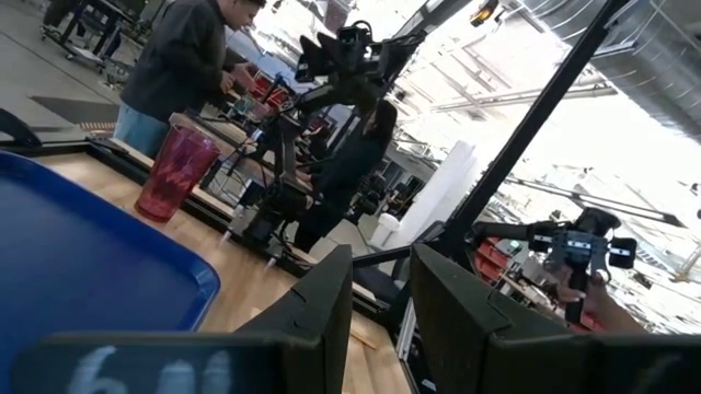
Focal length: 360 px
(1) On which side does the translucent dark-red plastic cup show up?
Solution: left
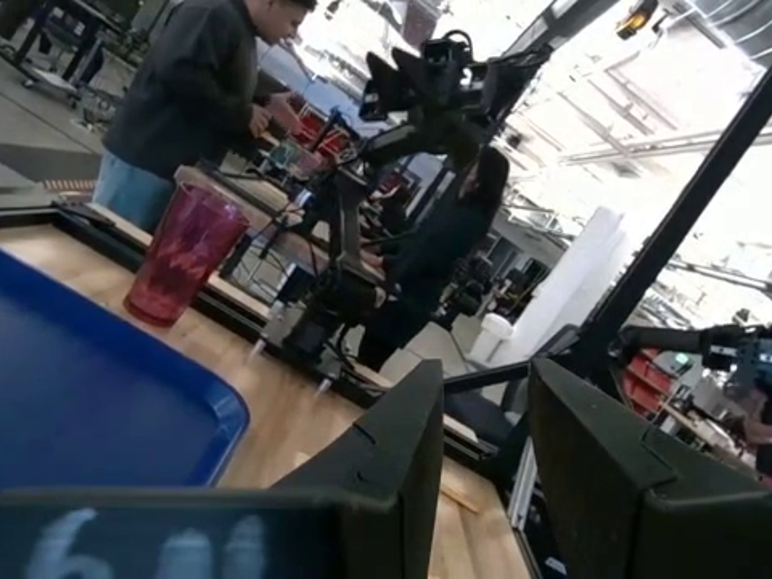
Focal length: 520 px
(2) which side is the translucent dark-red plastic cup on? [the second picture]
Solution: left
